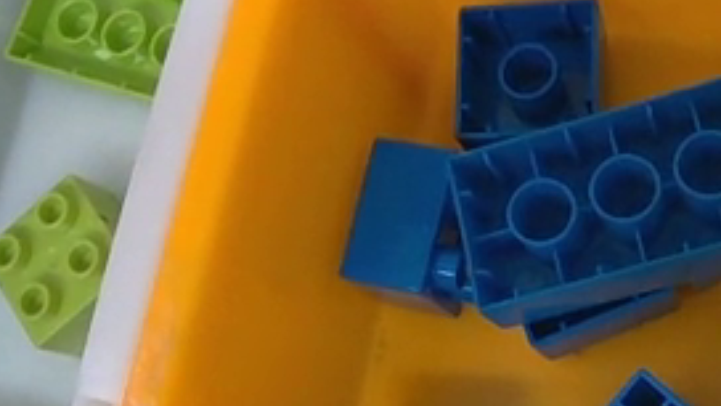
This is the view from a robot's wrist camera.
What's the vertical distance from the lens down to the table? about 23.5 centimetres
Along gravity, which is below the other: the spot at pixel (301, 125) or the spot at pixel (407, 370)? the spot at pixel (407, 370)
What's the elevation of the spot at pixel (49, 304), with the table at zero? about 2.4 centimetres
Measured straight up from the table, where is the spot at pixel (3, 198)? about 0.0 centimetres
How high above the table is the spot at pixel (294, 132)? about 6.3 centimetres
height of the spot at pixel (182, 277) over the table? about 7.8 centimetres
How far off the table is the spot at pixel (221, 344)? about 6.6 centimetres
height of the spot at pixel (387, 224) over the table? about 3.5 centimetres
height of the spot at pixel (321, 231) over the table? about 4.3 centimetres
